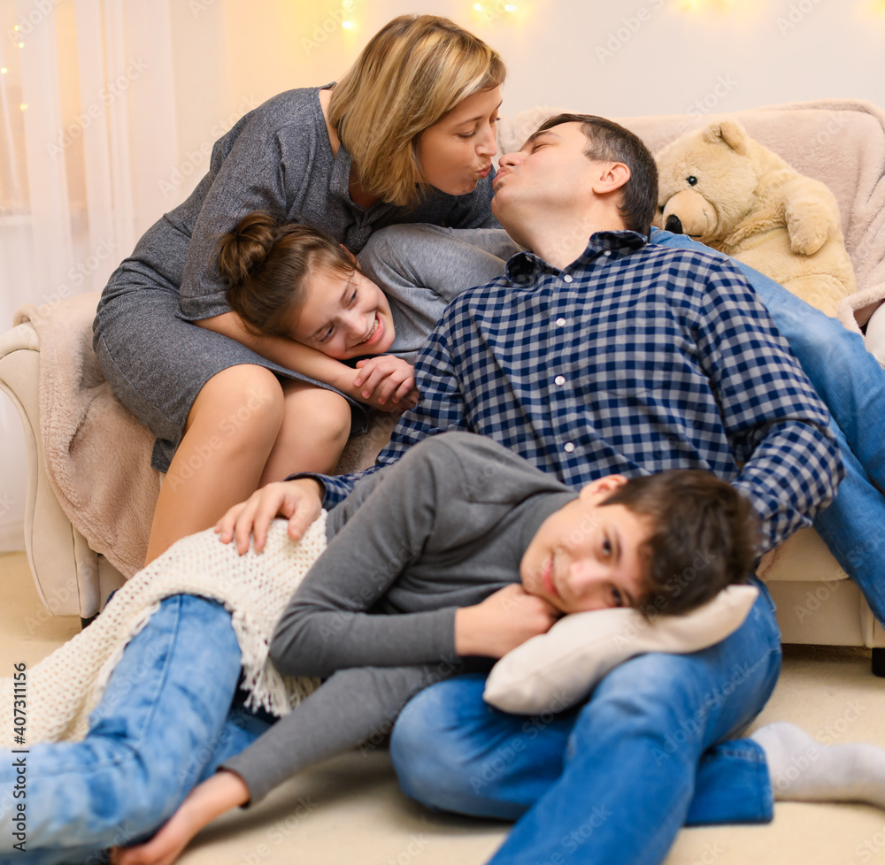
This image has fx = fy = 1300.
Prompt: longest dimension the white pillow at <604, 649>
In m, please.
Response: 0.39 m.

Prompt: Quick check: how far is the teddy bear at <756, 211> from the white pillow at <604, 649>? In m, please.
Response: 1.21 m.

Prompt: Is the white pillow at <604, 649> or the teddy bear the nearer one?
Response: The white pillow.

